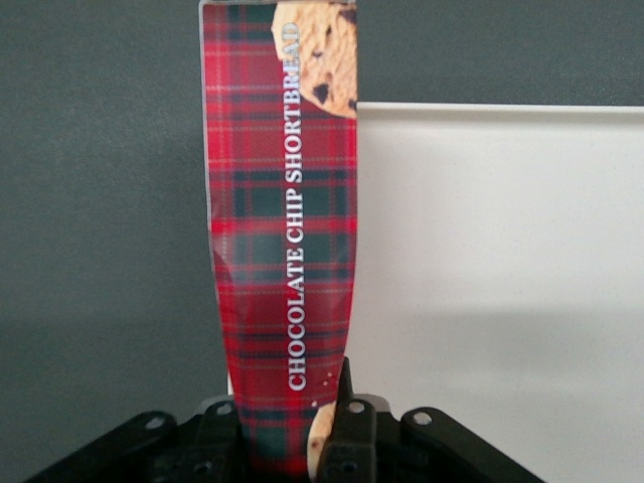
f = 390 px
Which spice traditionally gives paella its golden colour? Saffron
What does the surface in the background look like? Plain and dark grey
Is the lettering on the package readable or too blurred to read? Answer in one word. Readable
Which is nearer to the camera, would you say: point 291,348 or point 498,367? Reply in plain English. Looking at point 291,348 and point 498,367, the camera sits closer to point 291,348.
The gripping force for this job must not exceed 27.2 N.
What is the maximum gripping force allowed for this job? The gripping force must not exceed 27.2 N.
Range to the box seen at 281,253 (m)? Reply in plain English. The box seen at 281,253 has a depth from the camera of 0.089 metres.
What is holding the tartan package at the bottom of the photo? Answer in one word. Gripper
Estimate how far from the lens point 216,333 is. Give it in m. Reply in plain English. From the lens, point 216,333 is about 0.209 metres away.
